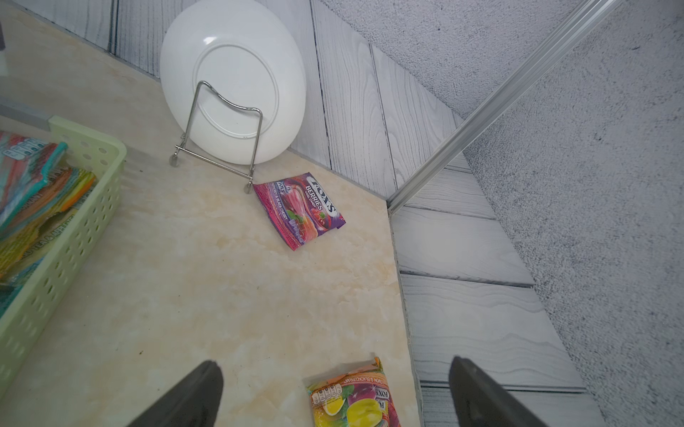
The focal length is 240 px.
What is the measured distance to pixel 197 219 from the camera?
1.154ft

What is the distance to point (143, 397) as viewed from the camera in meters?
0.230

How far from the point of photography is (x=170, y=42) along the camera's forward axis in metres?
0.307

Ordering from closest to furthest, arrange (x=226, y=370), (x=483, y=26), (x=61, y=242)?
(x=61, y=242), (x=226, y=370), (x=483, y=26)

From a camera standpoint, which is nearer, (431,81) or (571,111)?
(571,111)

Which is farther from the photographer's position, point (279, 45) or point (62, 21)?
point (62, 21)

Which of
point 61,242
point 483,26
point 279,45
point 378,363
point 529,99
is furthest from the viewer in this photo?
point 529,99

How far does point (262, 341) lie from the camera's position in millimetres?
312

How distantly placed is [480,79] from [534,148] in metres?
0.183

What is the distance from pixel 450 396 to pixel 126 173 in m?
0.607

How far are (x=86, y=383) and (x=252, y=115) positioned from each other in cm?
33.5

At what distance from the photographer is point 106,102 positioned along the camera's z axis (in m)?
0.374

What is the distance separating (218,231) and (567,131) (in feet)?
1.919

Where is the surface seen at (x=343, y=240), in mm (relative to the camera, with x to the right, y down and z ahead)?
(13, 24, 495)

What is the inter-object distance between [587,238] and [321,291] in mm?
392

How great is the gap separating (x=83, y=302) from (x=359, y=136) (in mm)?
519

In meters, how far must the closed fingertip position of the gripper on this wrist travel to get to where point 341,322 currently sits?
0.310

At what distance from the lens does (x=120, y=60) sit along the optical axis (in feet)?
1.415

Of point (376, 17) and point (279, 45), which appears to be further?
point (376, 17)

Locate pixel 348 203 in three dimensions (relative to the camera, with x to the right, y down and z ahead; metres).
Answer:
(0.026, -0.053, 0.566)

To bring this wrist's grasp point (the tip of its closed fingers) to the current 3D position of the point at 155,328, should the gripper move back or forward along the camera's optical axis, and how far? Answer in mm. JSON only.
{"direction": "forward", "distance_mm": 167}

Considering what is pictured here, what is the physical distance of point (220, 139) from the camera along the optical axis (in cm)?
36.7

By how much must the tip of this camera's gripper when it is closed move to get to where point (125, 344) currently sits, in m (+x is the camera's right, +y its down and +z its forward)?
(-0.216, 0.060, 0.148)

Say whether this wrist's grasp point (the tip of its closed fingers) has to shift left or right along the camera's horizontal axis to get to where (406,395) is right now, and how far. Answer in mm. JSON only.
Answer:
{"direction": "right", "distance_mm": 110}

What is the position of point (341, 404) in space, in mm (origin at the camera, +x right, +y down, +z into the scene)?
(6, 207, 300)

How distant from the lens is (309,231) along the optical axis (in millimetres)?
438

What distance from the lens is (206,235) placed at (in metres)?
0.347
